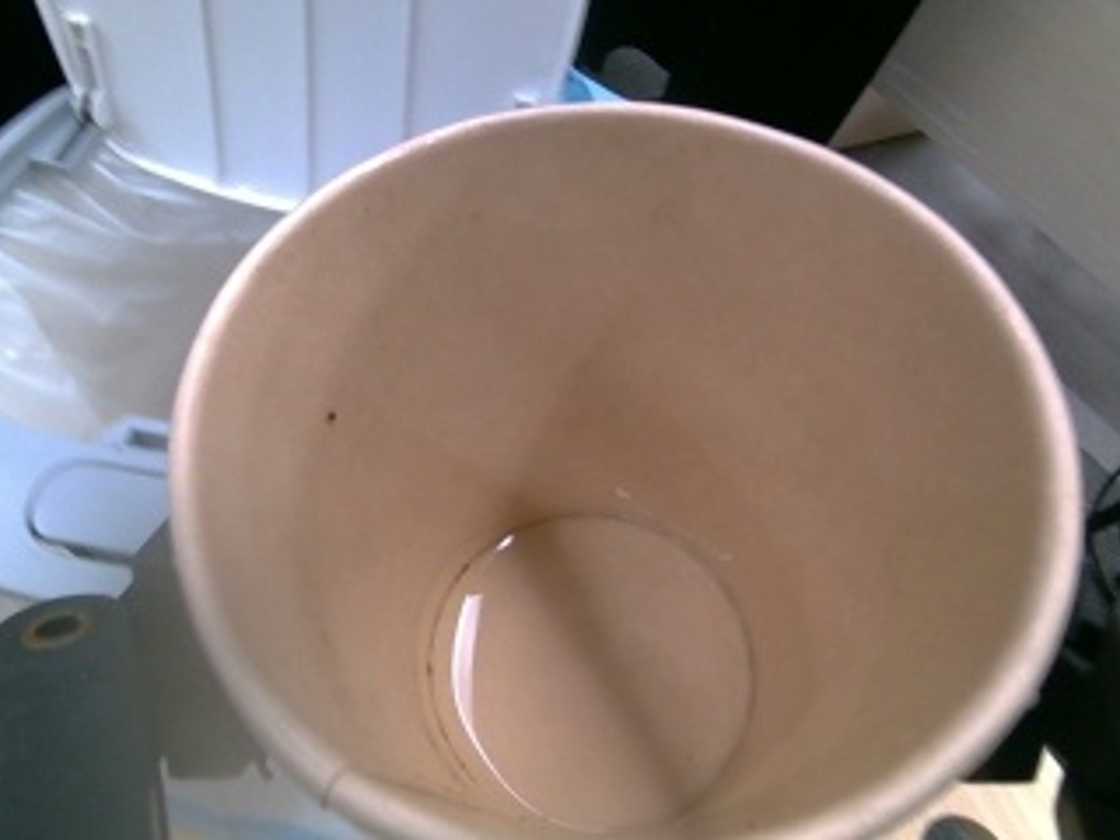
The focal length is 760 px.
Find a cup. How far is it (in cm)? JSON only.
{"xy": [617, 435], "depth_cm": 15.2}
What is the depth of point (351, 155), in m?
0.26
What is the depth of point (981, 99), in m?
1.43
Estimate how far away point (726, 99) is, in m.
1.20
